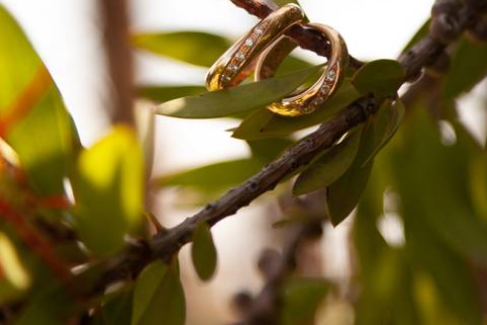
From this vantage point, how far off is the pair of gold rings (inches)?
9.0 inches
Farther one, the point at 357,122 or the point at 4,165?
the point at 4,165
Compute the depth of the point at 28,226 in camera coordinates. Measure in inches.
8.8 inches
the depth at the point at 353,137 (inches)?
8.0 inches
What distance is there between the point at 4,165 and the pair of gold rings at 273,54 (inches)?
2.5 inches
